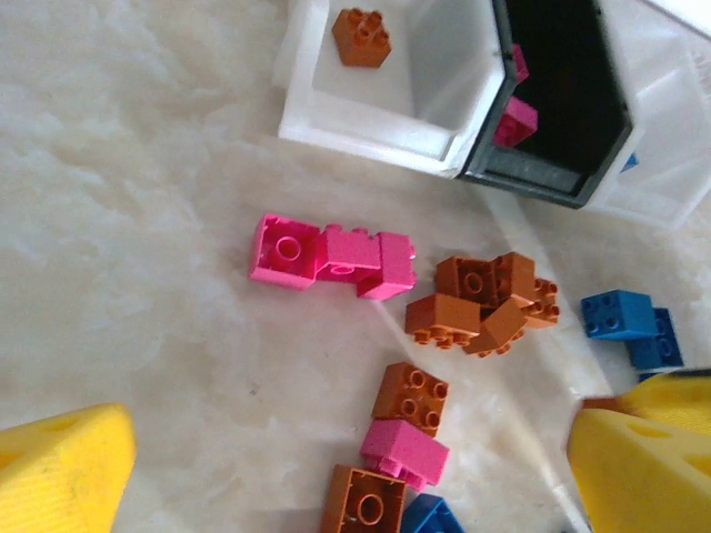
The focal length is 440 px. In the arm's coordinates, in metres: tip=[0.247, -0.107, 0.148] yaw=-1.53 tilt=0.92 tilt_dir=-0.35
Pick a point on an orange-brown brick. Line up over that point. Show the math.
Orange-brown brick: pixel (413, 394)
Spot straight below the gripper: (221, 434)
Offset right in the image: about 0.095 m
Offset up in the image: about 0.022 m
Image right, in the arm's axes = (cos(yaw), sin(yaw)) = (cos(-1.53), sin(-1.53)) = (0.041, -0.999)
Image up, in the arm's axes = (-sin(yaw), cos(yaw)) = (0.999, 0.041)
Move = offset right * image right + offset up * image up = 0.095 * (0.041, -0.999) + 0.022 * (0.999, 0.041) = (0.026, -0.094) m
New position = tip + move = (0.247, -0.107) + (0.026, -0.094) = (0.273, -0.201) m
Distance to move = sqrt(0.026^2 + (-0.094)^2) = 0.098 m
Already lined up (within 0.02 m)? 0.098 >= 0.02, so no
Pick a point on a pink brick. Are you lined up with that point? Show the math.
Pink brick: pixel (396, 450)
Spot straight below the gripper: (221, 434)
Offset right in the image: about 0.076 m
Offset up in the image: about -0.006 m
Image right, in the arm's axes = (cos(yaw), sin(yaw)) = (cos(-1.53), sin(-1.53)) = (0.041, -0.999)
Image up, in the arm's axes = (-sin(yaw), cos(yaw)) = (0.999, 0.041)
Move = offset right * image right + offset up * image up = 0.076 * (0.041, -0.999) + (-0.006) * (0.999, 0.041) = (-0.003, -0.076) m
New position = tip + move = (0.247, -0.107) + (-0.003, -0.076) = (0.244, -0.183) m
Distance to move = sqrt((-0.003)^2 + (-0.076)^2) = 0.076 m
Lined up (within 0.02 m)? 0.076 >= 0.02, so no
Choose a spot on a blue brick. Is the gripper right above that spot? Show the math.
Blue brick: pixel (618, 315)
Spot straight below the gripper: (221, 434)
Offset right in the image: about 0.268 m
Offset up in the image: about 0.083 m
Image right, in the arm's axes = (cos(yaw), sin(yaw)) = (cos(-1.53), sin(-1.53)) = (0.041, -0.999)
Image up, in the arm's axes = (-sin(yaw), cos(yaw)) = (0.999, 0.041)
Move = offset right * image right + offset up * image up = 0.268 * (0.041, -0.999) + 0.083 * (0.999, 0.041) = (0.094, -0.264) m
New position = tip + move = (0.247, -0.107) + (0.094, -0.264) = (0.341, -0.371) m
Distance to move = sqrt(0.094^2 + (-0.264)^2) = 0.280 m
Lined up (within 0.02 m)? 0.280 >= 0.02, so no
